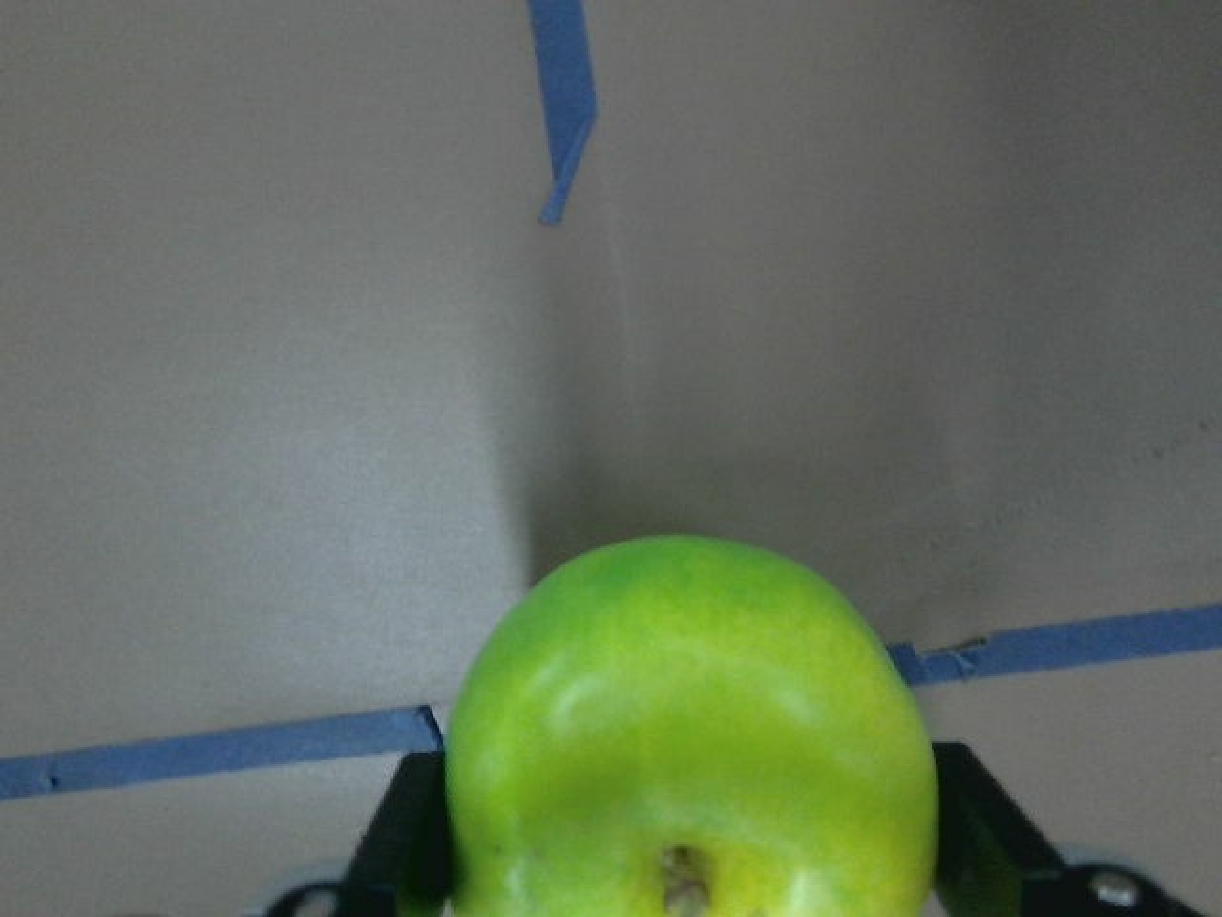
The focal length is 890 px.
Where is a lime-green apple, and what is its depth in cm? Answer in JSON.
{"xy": [690, 736], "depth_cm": 12.9}
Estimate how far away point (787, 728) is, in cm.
12.9
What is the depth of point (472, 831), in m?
0.133
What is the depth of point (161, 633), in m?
0.188
